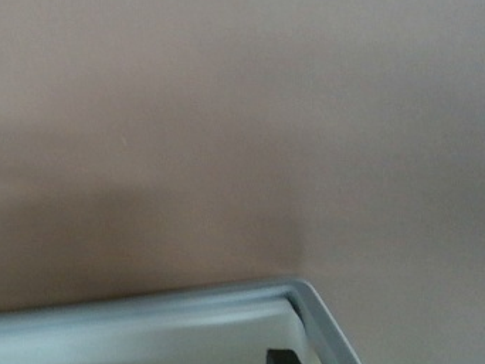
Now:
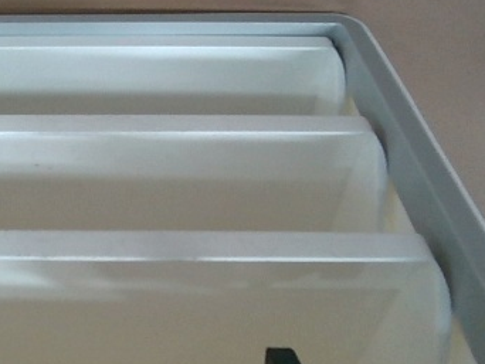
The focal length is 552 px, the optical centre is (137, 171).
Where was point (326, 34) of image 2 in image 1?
[284, 296]
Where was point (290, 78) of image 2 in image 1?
[261, 333]
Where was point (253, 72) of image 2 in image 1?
[232, 333]
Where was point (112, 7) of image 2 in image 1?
[116, 294]
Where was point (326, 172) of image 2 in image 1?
out of view
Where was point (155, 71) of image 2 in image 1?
[155, 342]
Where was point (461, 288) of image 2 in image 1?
out of view
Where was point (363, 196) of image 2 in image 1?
out of view
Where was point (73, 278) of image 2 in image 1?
out of view
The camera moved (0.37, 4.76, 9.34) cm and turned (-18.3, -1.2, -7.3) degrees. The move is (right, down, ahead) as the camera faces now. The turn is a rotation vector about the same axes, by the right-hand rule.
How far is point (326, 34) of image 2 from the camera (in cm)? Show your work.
In image 1: (284, 296)
Lens distortion: small
With the camera's turn undone = (284, 296) rotated by (18.3, 1.2, 7.3) degrees = (287, 136)
Disparity in y = 136 - 34 = 102 px
Pixels from centre = 136 - 171 = -35 px
Depth = (focal length · move down - pixels from centre · move ahead) / disparity = (552 · 4.76 - (-35) · 9.34) / 102 = (2627.52 - (-326.9)) / 102 = 2954.42 / 102 = 29.0 cm
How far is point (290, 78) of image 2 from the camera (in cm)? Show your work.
In image 1: (261, 333)
Lens distortion: small
With the camera's turn undone = (261, 333) rotated by (18.3, 1.2, 7.3) degrees = (258, 167)
Disparity in y = 167 - 78 = 89 px
Pixels from centre = 167 - 171 = -4 px
Depth = (focal length · move down - pixels from centre · move ahead) / disparity = (552 · 4.76 - (-4) · 9.34) / 89 = (2627.52 - (-37.36)) / 89 = 2664.88 / 89 = 29.9 cm
